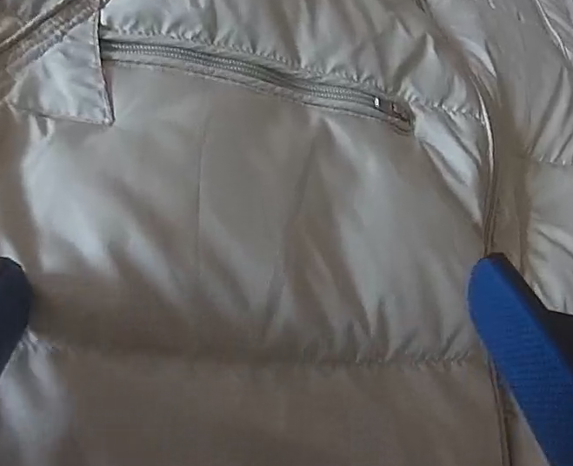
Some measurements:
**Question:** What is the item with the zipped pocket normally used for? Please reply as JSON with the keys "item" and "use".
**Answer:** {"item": "puffer jacket", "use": "keeping a person warm in cold weather"}

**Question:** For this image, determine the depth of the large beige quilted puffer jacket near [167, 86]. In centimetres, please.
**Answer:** Roughly 14.7 centimeters

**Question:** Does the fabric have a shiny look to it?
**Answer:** Yes, the fabric has a soft sheen.

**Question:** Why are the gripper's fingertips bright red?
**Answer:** They're blue, not red.

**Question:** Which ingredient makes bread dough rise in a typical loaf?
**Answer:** Yeast

